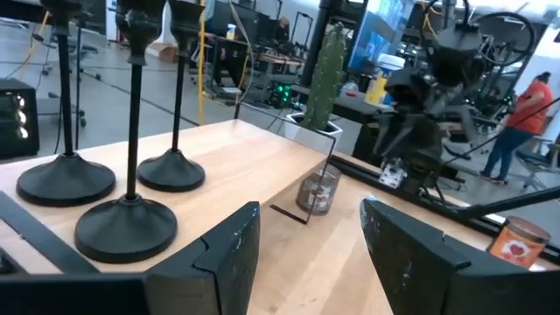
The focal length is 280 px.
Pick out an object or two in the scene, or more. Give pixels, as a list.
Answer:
- clear glass jar [317,192]

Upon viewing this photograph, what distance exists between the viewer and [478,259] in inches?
2.40

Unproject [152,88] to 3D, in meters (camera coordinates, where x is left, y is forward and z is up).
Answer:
(2.102, 4.572, 1.160)

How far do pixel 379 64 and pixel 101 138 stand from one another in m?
2.548

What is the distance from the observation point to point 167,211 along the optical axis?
235 millimetres

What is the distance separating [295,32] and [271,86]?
3.590ft

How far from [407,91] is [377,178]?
41.5cm

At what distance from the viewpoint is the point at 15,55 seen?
314.3cm

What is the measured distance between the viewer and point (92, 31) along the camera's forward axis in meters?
5.496

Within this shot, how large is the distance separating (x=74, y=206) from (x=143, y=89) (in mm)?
4777

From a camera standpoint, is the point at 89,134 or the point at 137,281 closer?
the point at 137,281

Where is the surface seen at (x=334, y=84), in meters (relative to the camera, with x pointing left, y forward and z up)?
(-0.124, 0.671, 0.180)

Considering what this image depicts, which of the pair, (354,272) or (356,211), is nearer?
(354,272)

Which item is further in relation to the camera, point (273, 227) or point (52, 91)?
point (52, 91)

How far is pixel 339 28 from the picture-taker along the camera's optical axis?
633 millimetres

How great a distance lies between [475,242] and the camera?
0.644 m

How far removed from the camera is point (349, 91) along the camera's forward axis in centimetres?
146.9

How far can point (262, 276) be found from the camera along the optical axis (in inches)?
15.77
